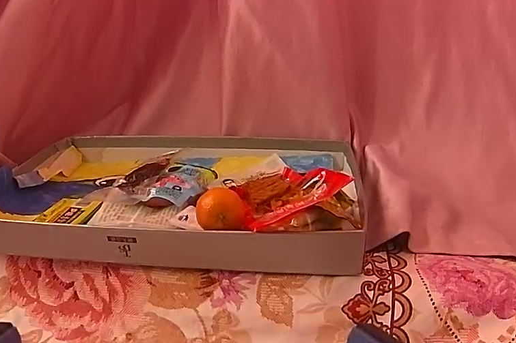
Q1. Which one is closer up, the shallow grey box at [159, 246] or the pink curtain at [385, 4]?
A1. the shallow grey box

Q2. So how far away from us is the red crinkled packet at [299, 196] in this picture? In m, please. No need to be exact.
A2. approximately 0.38 m

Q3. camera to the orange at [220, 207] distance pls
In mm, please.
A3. approximately 369 mm

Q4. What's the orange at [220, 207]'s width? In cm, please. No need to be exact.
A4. approximately 4 cm

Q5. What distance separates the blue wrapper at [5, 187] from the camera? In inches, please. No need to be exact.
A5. approximately 20 in

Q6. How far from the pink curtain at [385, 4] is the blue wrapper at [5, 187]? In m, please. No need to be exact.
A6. approximately 0.49 m

